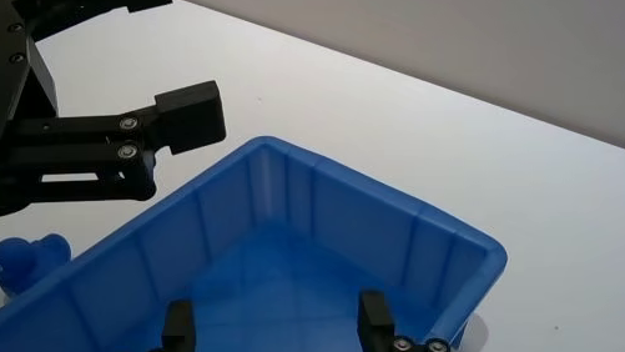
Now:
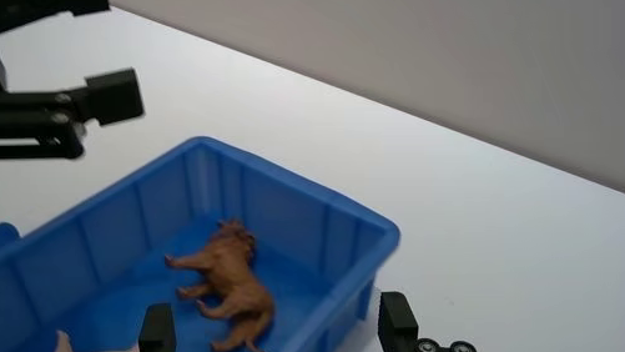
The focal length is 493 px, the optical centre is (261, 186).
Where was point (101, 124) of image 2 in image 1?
[174, 152]
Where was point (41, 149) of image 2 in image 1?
[102, 186]
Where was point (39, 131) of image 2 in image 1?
[99, 165]
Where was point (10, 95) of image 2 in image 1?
[63, 121]
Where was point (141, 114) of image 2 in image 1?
[224, 138]
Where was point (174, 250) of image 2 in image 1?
[236, 261]
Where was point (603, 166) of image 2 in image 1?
out of view
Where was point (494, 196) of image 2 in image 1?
[597, 198]
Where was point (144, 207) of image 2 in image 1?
[204, 217]
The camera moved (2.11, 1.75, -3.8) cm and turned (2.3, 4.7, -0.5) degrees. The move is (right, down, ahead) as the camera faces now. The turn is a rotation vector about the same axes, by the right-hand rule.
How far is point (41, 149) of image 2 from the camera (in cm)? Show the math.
In image 1: (102, 186)
Lens distortion: small
With the camera's turn undone = (102, 186) rotated by (-2.3, -4.7, 0.5) degrees = (56, 205)
Disparity in y = 205 - 149 = 56 px
Pixels from centre = 205 - 186 = 19 px
Depth = (focal length * move down - pixels from centre * move ahead) / disparity = (493 * 1.75 - 19 * (-3.8)) / 56 = (862.75 - (-72.2)) / 56 = 934.95 / 56 = 16.7 cm
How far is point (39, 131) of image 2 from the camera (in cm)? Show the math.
In image 1: (99, 165)
Lens distortion: small
With the camera's turn undone = (99, 165) rotated by (-2.3, -4.7, 0.5) degrees = (53, 183)
Disparity in y = 183 - 131 = 52 px
Pixels from centre = 183 - 186 = -3 px
Depth = (focal length * move down - pixels from centre * move ahead) / disparity = (493 * 1.75 - (-3) * (-3.8)) / 52 = (862.75 - 11.4) / 52 = 851.35 / 52 = 16.4 cm
